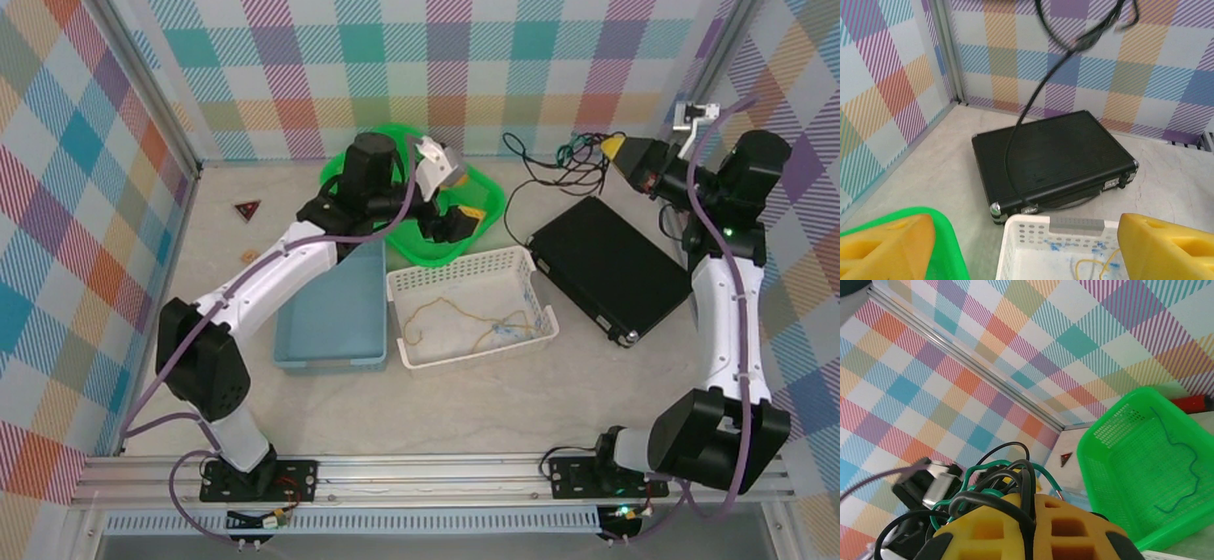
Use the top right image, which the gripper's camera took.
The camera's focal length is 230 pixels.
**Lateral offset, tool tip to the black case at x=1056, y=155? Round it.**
Roughly 7 cm to the right for the black case at x=1056, y=155.

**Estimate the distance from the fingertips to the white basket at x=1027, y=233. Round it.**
I'd put it at 29 cm.

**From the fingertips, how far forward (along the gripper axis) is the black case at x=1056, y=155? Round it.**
Roughly 34 cm ahead of the tips.

